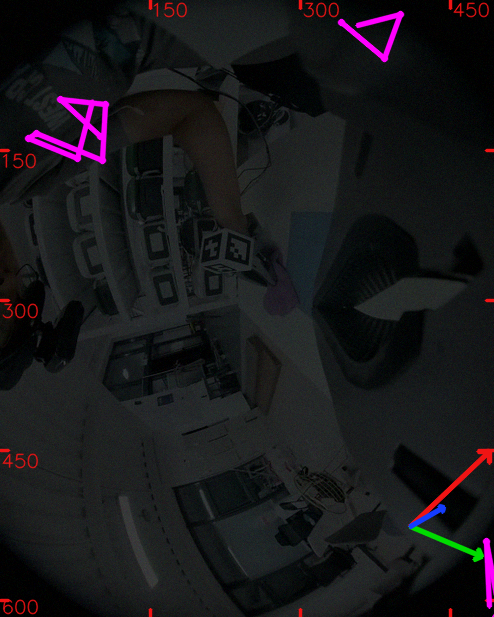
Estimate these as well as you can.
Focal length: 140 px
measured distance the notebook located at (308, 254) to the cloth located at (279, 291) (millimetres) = 117
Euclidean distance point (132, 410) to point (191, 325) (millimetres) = 3974
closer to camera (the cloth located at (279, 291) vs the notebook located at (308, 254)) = notebook
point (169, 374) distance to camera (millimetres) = 4396
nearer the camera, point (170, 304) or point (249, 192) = point (249, 192)
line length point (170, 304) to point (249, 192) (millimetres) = 937
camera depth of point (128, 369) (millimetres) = 4432
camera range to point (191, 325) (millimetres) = 6256
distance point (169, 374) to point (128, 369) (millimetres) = 1823
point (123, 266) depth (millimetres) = 903
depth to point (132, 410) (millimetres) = 2912
